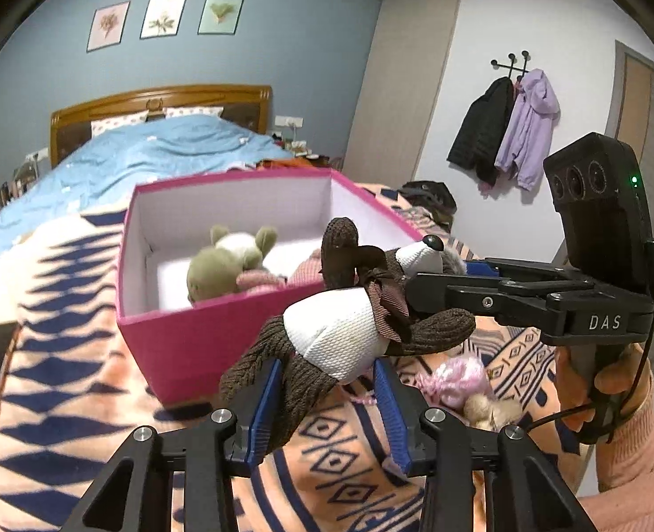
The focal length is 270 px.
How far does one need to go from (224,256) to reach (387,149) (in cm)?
211.0

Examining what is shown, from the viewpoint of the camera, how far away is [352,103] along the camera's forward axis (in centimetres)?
224.0

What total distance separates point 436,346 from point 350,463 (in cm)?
13.6

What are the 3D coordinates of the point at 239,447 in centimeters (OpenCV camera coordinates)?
(-2.5, 4.9, 6.1)

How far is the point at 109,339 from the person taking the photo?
0.691 feet

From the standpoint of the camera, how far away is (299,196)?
41.6 centimetres

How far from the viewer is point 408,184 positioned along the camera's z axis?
1684 mm

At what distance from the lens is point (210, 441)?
59mm

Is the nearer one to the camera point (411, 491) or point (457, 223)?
point (411, 491)

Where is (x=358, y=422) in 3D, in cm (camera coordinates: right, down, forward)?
(2.8, 13.8, 21.2)

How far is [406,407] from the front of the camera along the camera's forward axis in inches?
3.05

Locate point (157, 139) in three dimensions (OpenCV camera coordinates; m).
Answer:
(-0.965, -0.756, 1.238)

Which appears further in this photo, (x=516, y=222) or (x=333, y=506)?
(x=516, y=222)

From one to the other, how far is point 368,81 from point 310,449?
2.64 meters

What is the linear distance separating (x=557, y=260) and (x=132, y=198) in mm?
1656

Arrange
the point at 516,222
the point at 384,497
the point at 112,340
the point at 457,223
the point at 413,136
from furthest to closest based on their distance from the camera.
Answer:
the point at 413,136
the point at 457,223
the point at 516,222
the point at 112,340
the point at 384,497

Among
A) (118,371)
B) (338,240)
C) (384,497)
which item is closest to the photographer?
(338,240)

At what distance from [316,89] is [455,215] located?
155.5 cm

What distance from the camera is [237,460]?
5.6 cm

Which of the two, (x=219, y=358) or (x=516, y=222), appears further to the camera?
(x=516, y=222)

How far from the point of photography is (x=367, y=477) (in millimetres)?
168

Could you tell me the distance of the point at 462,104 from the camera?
55.32 inches

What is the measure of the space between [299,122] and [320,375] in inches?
96.26
